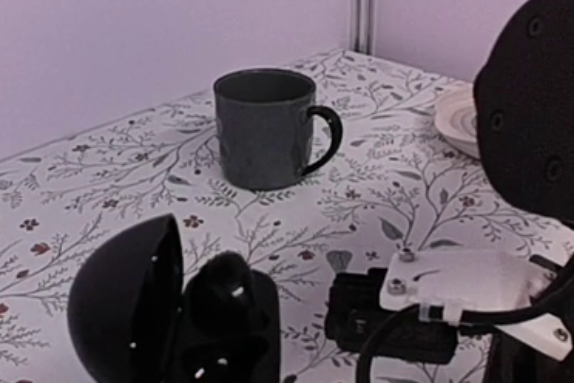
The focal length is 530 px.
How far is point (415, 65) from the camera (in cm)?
81.9
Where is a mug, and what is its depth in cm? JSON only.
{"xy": [264, 105], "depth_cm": 42.0}
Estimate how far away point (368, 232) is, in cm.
40.3
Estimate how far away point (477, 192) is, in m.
0.444
